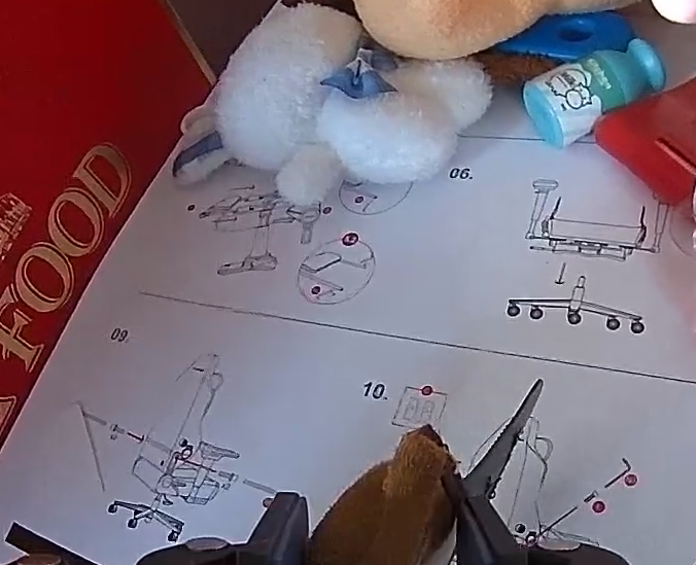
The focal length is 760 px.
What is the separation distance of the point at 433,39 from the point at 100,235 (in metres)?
0.192

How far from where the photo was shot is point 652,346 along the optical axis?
0.255m

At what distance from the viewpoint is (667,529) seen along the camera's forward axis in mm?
217

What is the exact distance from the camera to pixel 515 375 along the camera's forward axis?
0.884 feet

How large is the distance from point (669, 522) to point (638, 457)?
0.025 metres

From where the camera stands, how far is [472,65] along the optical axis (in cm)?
33.3

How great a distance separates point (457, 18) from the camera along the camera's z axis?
284 millimetres

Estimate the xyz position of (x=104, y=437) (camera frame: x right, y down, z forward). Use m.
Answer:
(-0.106, 0.066, 0.319)

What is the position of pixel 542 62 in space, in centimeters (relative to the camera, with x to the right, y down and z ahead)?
(8.7, -10.1, 33.5)

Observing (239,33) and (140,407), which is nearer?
(140,407)

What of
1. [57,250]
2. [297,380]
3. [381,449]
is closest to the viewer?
[381,449]

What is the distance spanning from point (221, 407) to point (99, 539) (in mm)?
75

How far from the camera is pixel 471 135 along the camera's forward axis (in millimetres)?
349

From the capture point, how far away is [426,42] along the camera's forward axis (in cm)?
30.4

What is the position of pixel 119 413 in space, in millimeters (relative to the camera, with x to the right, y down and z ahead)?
(-100, 56, 324)

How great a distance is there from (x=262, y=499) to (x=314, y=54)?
0.605 feet

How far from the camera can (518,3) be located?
0.298 m

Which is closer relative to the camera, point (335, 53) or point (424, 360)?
point (424, 360)

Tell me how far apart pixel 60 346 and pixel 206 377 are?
9.1 centimetres

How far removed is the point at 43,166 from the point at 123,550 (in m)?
0.177

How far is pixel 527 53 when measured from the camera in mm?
344

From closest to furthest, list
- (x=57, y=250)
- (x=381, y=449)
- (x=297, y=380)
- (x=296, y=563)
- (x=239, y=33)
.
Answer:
(x=296, y=563)
(x=381, y=449)
(x=297, y=380)
(x=57, y=250)
(x=239, y=33)

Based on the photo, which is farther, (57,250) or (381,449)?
(57,250)
